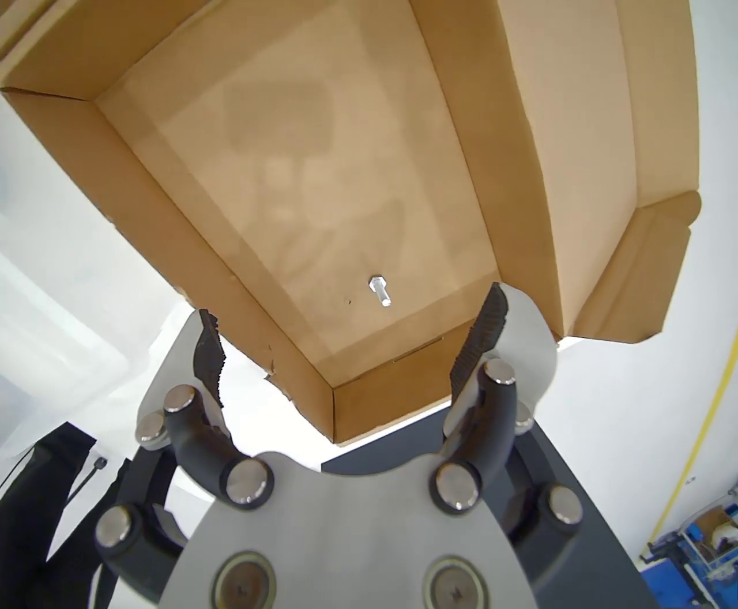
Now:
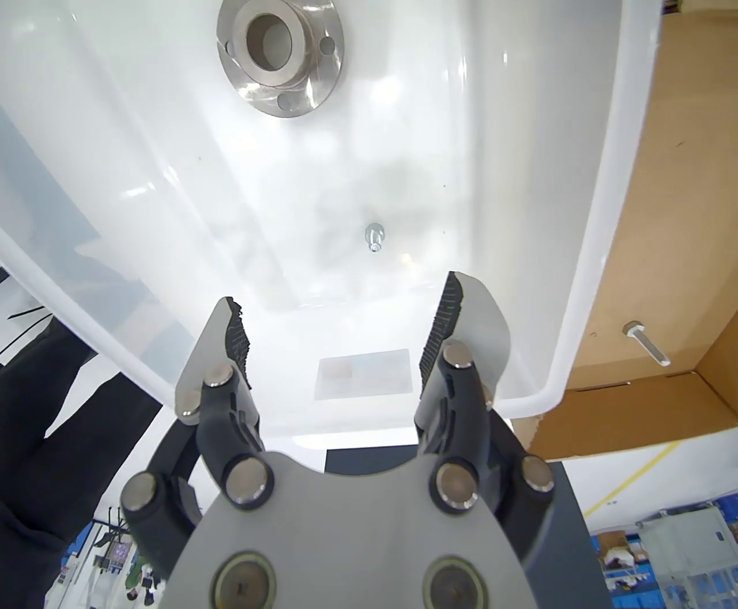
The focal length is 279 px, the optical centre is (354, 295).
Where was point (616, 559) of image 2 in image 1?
[724, 540]
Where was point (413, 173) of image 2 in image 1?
[83, 225]
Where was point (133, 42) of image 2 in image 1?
out of view
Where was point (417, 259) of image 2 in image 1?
[140, 286]
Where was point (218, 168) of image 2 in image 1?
out of view
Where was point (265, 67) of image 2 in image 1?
out of view
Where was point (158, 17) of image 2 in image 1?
out of view
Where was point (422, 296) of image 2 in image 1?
[172, 315]
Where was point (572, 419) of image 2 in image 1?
[390, 391]
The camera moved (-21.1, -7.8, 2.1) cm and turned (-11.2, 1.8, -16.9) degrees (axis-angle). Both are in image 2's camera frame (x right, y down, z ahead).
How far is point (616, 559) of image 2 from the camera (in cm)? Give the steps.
Match in image 1: (724, 540)
Lens distortion: too large to triangulate
Estimated depth: about 367.6 cm
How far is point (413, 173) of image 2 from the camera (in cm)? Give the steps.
Match in image 1: (83, 225)
Lens distortion: too large to triangulate
Estimated depth: about 15.5 cm
